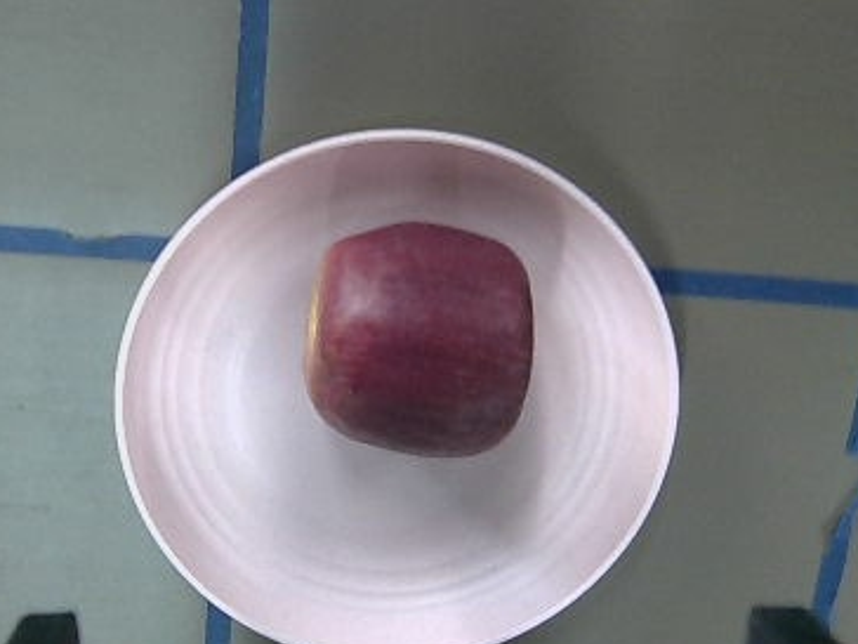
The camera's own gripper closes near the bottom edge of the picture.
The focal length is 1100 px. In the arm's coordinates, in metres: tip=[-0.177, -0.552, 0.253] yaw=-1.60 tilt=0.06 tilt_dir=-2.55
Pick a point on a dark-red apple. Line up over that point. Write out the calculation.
Dark-red apple: at (418, 333)
Spot straight below the gripper: (363, 357)
Offset right in the picture ≈ 0.017 m
Offset up in the picture ≈ 0.007 m
Picture right, in the arm's axes = (cos(yaw), sin(yaw)) = (cos(-1.60), sin(-1.60)) = (-0.029, -1.000)
Picture up, in the arm's axes = (-sin(yaw), cos(yaw)) = (1.000, -0.029)
Move = offset right × picture right + offset up × picture up = 0.017 × (-0.029, -1.000) + 0.007 × (1.000, -0.029) = (0.007, -0.017) m
Goal = tip + move = (-0.177, -0.552) + (0.007, -0.017) = (-0.170, -0.569) m
Length of the move = √(0.007² + (-0.017)²) = 0.018 m
Lined up already (within 0.02 m)? 0.018 < 0.02, so yes
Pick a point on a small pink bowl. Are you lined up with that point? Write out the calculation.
Small pink bowl: at (354, 553)
Spot straight below the gripper: (363, 357)
Offset right in the picture ≈ -0.001 m
Offset up in the picture ≈ -0.096 m
Picture right, in the arm's axes = (cos(yaw), sin(yaw)) = (cos(-1.60), sin(-1.60)) = (-0.029, -1.000)
Picture up, in the arm's axes = (-sin(yaw), cos(yaw)) = (1.000, -0.029)
Move = offset right × picture right + offset up × picture up = -0.001 × (-0.029, -1.000) + (-0.096) × (1.000, -0.029) = (-0.096, 0.004) m
Goal = tip + move = (-0.177, -0.552) + (-0.096, 0.004) = (-0.273, -0.548) m
Length of the move = √((-0.096)² + 0.004²) = 0.096 m
Lined up (within 0.02 m)? 0.096 ≥ 0.02, so no
